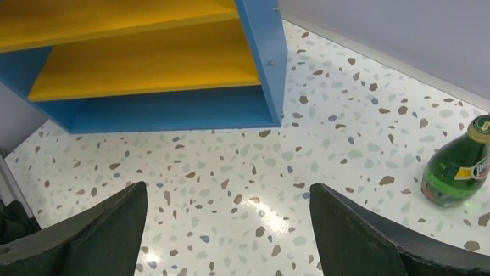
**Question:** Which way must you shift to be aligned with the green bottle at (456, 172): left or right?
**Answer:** Right

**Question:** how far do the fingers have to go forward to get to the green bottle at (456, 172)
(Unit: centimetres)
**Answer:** 15.6 centimetres

